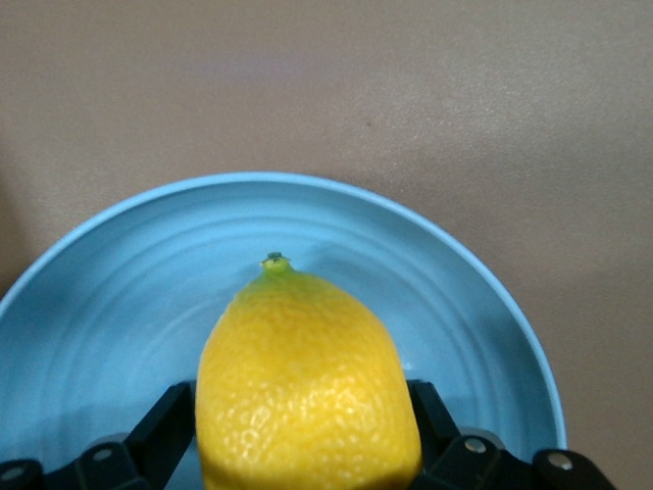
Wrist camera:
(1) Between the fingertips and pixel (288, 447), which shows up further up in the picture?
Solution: In the picture, the fingertips appear further up.
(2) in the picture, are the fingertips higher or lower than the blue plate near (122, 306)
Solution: The fingertips are lower in the picture.
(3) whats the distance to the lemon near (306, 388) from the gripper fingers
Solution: The lemon near (306, 388) is 78 mm away.
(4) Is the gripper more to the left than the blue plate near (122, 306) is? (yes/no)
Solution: no
